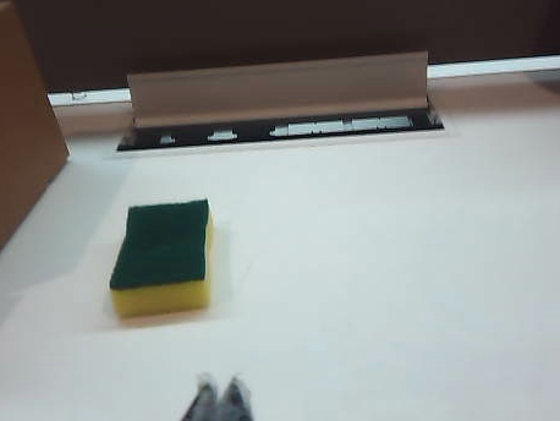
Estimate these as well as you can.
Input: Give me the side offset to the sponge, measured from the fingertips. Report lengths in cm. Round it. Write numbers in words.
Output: Eight centimetres to the left.
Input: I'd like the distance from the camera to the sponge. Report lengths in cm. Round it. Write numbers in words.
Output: Forty-one centimetres.
